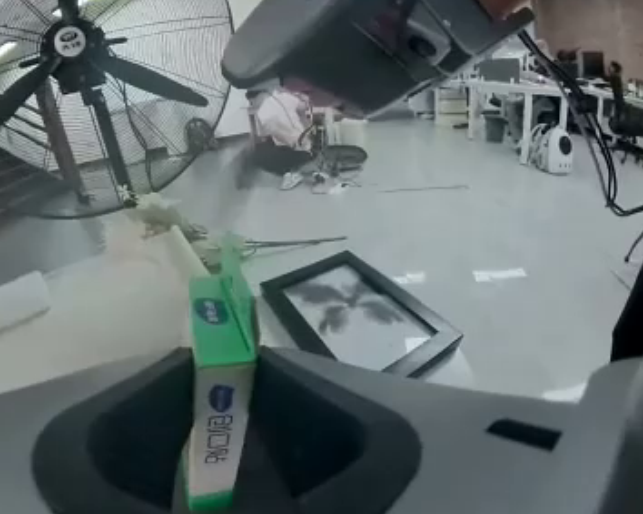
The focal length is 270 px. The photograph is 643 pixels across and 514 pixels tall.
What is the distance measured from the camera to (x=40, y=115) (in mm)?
316

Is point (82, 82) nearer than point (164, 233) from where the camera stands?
No

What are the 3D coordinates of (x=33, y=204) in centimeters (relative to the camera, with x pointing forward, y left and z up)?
(37.4, 62.0, 9.4)

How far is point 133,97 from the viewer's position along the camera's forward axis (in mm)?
462

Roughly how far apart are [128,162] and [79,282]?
52.5 centimetres

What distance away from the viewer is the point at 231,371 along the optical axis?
0.093 meters

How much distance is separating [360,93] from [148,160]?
2.016 ft

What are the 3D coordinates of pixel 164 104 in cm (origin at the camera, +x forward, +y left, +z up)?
(51.6, 35.9, 37.0)

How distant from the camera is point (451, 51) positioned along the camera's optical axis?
13.6 cm

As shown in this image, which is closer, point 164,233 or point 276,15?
point 276,15

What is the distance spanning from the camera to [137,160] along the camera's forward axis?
54.9cm

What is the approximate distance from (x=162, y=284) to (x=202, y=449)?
0.134 meters

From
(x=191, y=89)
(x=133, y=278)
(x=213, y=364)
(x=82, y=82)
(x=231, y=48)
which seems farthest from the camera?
(x=191, y=89)

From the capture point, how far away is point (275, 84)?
14.8 centimetres

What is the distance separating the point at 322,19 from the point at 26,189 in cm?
67.3

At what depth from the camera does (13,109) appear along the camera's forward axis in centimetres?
26.0

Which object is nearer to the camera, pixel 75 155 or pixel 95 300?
pixel 95 300

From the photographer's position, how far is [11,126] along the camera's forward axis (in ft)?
0.889

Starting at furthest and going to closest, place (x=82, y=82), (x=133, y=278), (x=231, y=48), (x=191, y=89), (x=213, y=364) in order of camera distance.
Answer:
(x=191, y=89)
(x=82, y=82)
(x=133, y=278)
(x=231, y=48)
(x=213, y=364)

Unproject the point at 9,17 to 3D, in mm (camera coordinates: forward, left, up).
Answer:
(167, 566, 469)

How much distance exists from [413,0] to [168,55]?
605 mm

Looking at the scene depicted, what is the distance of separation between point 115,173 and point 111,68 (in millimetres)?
266

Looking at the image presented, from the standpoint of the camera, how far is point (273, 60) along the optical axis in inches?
5.10
